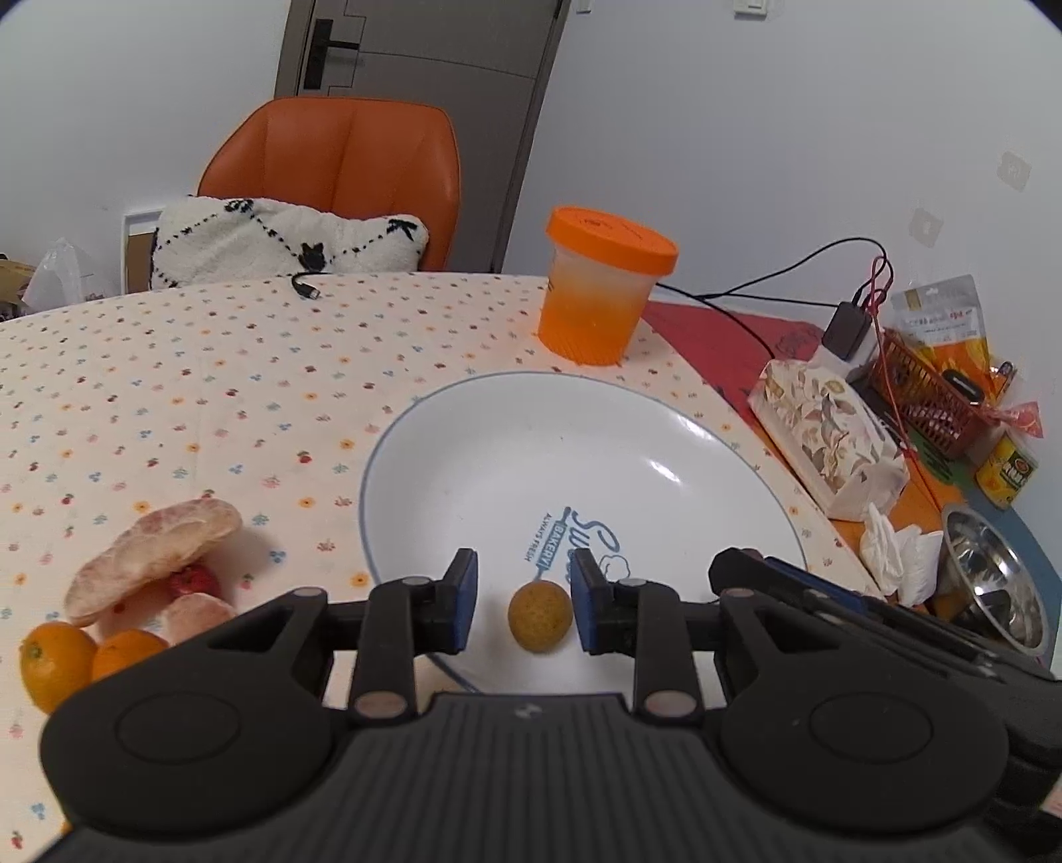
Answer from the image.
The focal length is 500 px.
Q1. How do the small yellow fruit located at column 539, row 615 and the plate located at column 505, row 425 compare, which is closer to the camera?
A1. The small yellow fruit, I think.

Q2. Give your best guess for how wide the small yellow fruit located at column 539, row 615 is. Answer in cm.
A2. Just about 2.5 cm.

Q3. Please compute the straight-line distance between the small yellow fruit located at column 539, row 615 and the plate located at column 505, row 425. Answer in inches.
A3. roughly 4.5 in

